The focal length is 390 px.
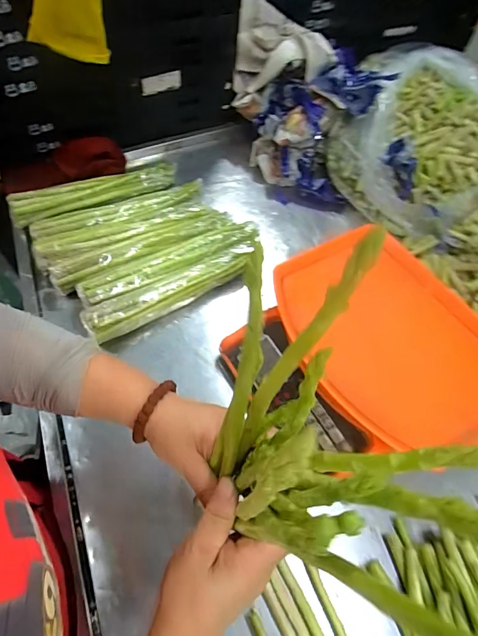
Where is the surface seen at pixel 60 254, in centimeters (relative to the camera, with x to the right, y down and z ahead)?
(-30.5, -10.9, 60.2)

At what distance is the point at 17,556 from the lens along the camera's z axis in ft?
0.684

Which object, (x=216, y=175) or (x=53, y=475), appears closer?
(x=53, y=475)

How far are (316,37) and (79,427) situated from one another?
0.829m

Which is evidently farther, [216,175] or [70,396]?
[216,175]

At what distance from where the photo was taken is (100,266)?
0.607m

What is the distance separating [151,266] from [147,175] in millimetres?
245

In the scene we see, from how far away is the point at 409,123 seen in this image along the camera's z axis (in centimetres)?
79.4

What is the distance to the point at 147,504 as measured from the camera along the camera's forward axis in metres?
0.498

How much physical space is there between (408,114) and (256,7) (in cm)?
36.6

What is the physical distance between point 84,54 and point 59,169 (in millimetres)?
208

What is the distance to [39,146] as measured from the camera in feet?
2.312

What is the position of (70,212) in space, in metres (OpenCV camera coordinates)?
(-0.316, -0.197, 0.658)

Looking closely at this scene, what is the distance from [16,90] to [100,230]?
0.287 metres

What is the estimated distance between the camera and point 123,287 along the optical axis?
0.591 m

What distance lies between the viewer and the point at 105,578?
1.486 feet

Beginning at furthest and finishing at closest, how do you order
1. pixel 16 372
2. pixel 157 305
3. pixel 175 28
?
1. pixel 175 28
2. pixel 157 305
3. pixel 16 372

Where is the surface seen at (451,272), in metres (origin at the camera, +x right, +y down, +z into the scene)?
(0.346, -0.083, 0.710)

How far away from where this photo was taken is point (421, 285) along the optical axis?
0.546m

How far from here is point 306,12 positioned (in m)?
0.803

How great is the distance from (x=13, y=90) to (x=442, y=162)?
2.574 feet

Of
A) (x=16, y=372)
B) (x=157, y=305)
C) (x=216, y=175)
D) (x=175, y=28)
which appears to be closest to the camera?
(x=16, y=372)
